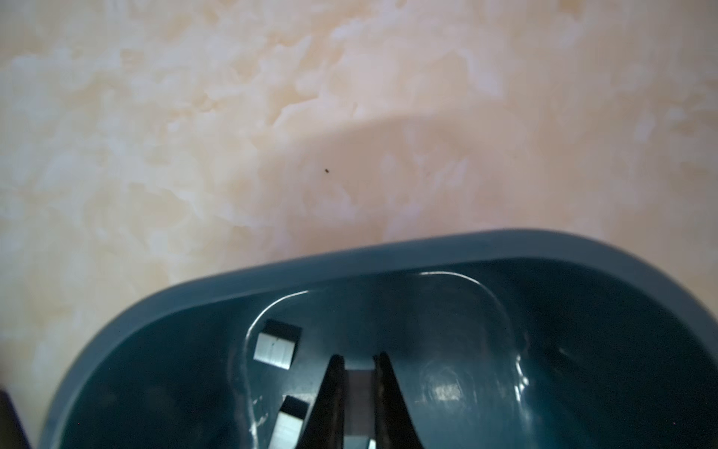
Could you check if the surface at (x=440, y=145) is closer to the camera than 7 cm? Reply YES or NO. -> NO.
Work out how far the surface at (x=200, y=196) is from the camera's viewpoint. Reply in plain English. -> Its depth is about 12.5 cm.
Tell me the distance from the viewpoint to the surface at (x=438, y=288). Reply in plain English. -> It's 11.3 cm away.
